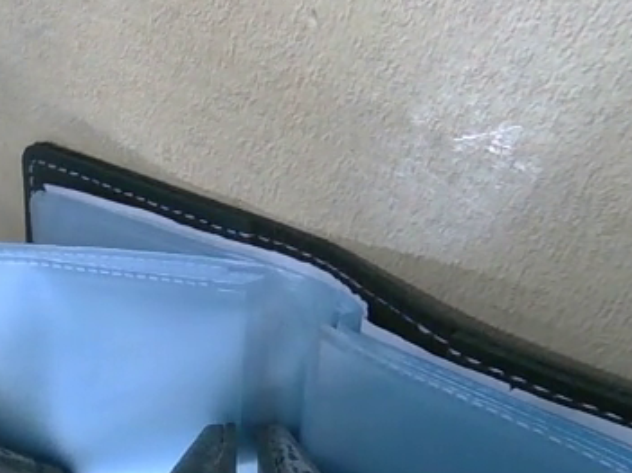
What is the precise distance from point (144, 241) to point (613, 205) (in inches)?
3.17

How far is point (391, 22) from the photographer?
0.110 meters

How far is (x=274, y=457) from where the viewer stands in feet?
0.391

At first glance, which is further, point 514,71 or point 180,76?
point 180,76

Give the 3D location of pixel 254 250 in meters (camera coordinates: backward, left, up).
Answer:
(-0.132, 0.011, -0.003)

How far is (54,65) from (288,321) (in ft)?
0.222

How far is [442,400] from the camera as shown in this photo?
114 millimetres

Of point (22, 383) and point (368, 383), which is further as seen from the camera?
point (22, 383)

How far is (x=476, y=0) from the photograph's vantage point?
103 mm

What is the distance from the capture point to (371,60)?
0.113 metres

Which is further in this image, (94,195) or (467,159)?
(94,195)

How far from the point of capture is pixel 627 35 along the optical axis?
0.095 meters

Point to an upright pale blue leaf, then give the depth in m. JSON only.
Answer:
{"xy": [101, 362], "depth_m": 0.149}

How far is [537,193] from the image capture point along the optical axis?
10.7cm

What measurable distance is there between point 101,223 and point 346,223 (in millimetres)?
50

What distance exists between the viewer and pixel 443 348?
0.117 metres

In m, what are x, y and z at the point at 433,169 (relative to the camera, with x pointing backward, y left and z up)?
(-0.114, -0.016, 0.009)
